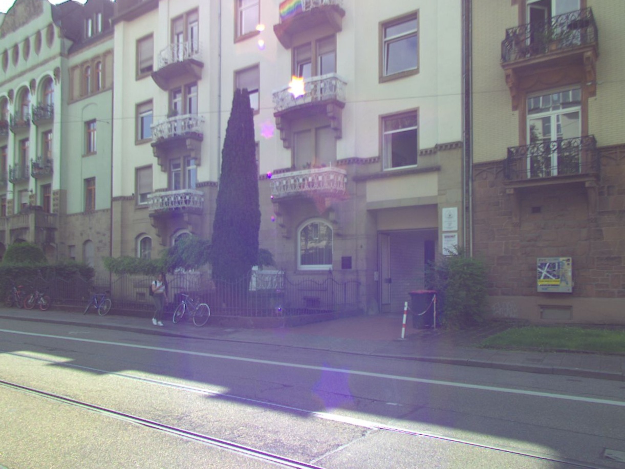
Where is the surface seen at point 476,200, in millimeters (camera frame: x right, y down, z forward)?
(5369, -1054, 17423)

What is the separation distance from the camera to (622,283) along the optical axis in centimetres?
1505

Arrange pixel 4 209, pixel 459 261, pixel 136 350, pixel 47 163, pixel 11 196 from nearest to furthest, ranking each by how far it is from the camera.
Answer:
pixel 136 350 < pixel 459 261 < pixel 47 163 < pixel 11 196 < pixel 4 209

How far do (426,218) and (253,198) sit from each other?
6.59m

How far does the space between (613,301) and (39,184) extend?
32025 millimetres

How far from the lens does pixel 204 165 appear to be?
24.2 metres

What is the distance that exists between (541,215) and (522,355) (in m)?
7.25

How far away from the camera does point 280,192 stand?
69.9 ft

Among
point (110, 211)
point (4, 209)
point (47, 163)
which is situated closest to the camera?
point (110, 211)

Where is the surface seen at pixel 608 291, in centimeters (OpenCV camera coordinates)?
(840, 160, 1523)

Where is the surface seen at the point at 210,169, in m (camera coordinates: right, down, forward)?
(-4.88, -3.01, 24.08)

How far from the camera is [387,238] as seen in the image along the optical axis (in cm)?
2071

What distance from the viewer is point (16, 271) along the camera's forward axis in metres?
23.4

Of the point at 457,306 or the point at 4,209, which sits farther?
the point at 4,209

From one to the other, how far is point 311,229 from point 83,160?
56.5ft

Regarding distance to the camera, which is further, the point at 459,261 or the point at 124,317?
the point at 124,317

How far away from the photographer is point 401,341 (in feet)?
40.0

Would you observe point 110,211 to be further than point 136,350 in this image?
Yes

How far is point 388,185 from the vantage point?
62.1 feet

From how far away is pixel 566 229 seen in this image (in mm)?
15943

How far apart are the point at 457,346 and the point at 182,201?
1631 cm

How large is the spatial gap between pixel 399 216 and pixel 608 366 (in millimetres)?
10963

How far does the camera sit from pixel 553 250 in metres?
16.1
